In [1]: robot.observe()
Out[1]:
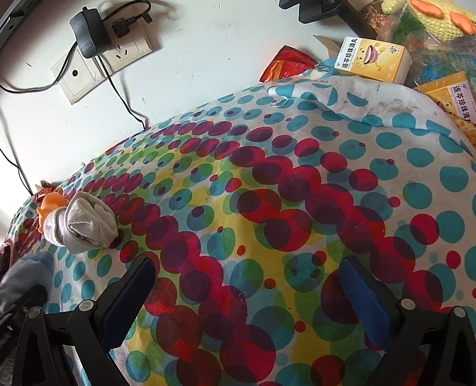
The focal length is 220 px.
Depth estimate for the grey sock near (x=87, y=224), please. 16.1 centimeters
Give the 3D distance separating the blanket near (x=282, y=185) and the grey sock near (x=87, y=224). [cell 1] 17.4 centimeters
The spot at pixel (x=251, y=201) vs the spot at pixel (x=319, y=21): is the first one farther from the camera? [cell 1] no
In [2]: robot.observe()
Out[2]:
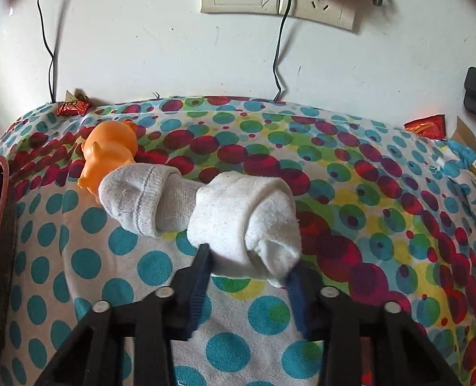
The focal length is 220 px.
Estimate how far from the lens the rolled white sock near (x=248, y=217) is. 9.9 centimeters
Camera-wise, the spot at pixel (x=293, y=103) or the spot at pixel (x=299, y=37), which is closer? the spot at pixel (x=299, y=37)
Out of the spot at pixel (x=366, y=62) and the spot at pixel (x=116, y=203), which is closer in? the spot at pixel (x=116, y=203)
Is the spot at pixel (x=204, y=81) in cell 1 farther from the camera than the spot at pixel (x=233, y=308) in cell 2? yes
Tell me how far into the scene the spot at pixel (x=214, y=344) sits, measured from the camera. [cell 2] 10.3 centimeters
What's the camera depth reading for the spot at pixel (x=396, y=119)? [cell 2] 25.6 centimeters
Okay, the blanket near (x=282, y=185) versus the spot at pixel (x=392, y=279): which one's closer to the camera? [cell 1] the spot at pixel (x=392, y=279)
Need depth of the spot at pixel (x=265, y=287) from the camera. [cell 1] 11.6 centimeters
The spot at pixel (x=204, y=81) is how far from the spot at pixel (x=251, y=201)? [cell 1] 24.2 centimeters
